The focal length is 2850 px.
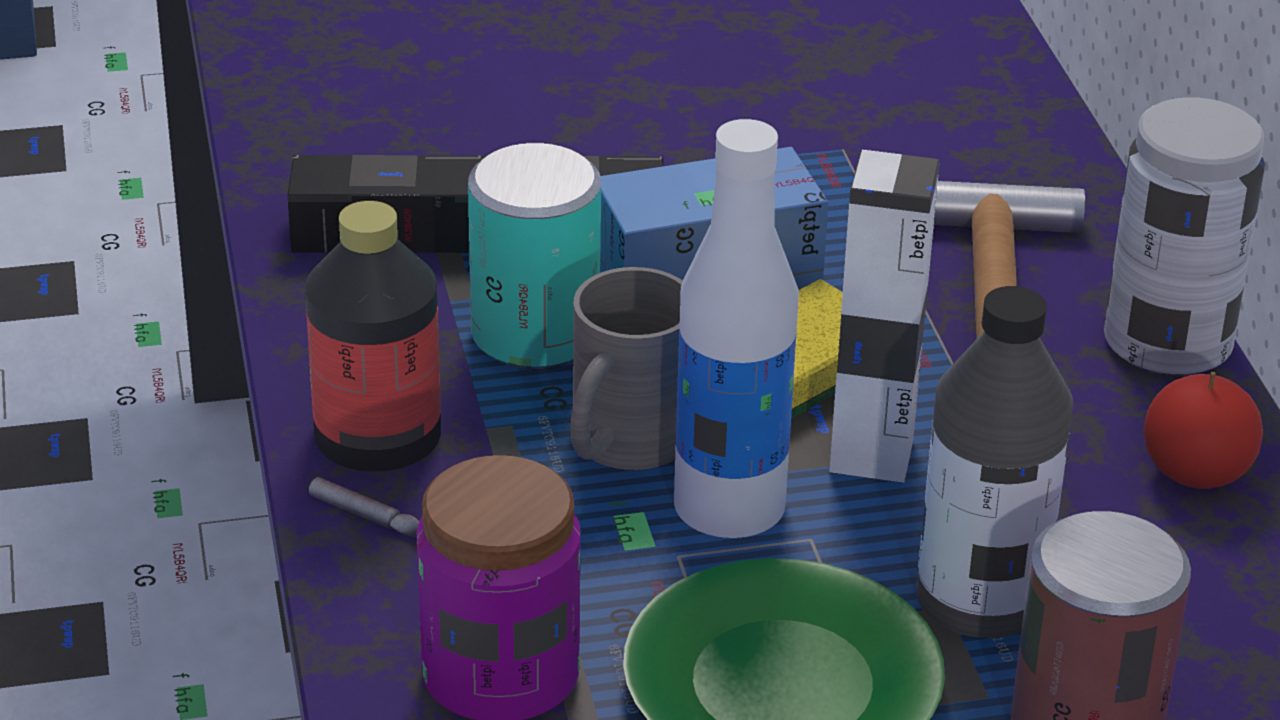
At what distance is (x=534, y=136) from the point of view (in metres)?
1.823

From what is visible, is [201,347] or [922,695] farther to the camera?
[201,347]

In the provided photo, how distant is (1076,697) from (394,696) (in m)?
0.333

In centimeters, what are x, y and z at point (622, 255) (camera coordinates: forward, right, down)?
(162.4, -1.0, -6.0)

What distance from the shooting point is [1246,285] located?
2158 mm

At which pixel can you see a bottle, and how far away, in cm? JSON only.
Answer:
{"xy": [373, 346], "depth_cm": 149.4}

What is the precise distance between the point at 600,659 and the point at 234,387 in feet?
4.498

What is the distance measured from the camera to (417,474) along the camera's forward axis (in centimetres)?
154.3

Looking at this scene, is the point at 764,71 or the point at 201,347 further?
the point at 201,347

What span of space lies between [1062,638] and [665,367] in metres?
0.294

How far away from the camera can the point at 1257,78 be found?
209.5 cm

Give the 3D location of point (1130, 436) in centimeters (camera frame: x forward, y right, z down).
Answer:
(158.2, 27.2, 4.2)

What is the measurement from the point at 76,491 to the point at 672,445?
121.1 centimetres

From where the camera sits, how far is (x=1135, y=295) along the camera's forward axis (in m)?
1.602

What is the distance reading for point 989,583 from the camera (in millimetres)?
1423

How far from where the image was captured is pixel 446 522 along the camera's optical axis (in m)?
1.334

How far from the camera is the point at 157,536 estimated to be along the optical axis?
2.582 meters

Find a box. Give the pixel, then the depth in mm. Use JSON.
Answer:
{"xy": [883, 313], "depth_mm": 1481}

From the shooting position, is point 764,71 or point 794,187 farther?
point 764,71
